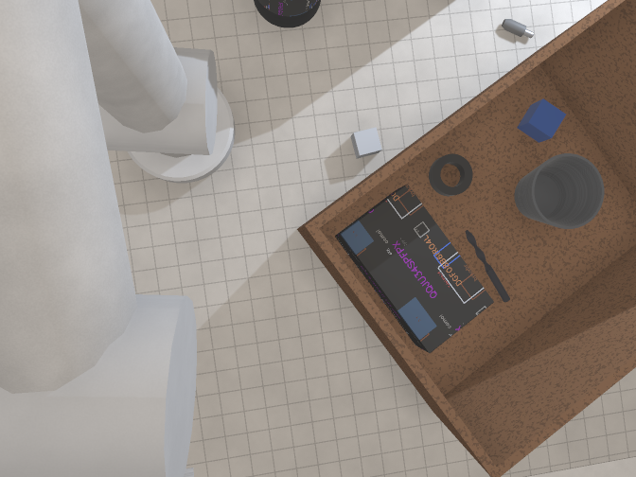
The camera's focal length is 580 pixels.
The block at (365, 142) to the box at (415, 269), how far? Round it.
approx. 7 inches

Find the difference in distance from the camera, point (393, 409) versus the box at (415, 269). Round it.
approx. 4 inches

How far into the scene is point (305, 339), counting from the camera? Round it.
approx. 30 inches

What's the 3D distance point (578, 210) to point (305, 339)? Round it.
approx. 15 inches

